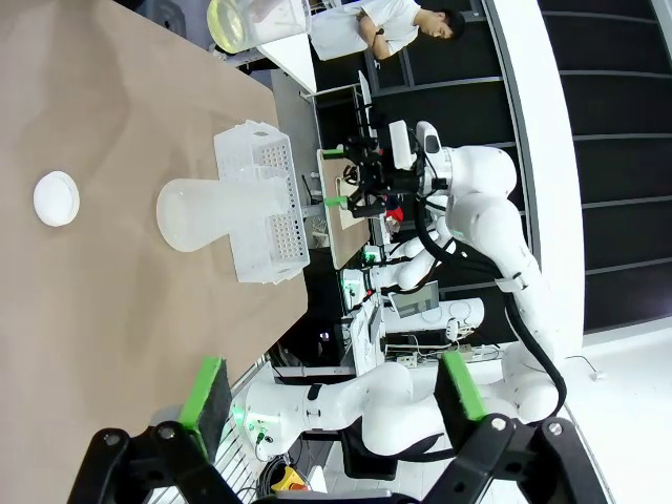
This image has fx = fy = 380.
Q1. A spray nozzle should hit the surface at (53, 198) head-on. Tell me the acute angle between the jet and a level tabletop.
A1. 87°

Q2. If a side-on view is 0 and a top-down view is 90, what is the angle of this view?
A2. 13°

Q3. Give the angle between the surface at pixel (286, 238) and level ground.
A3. 89°

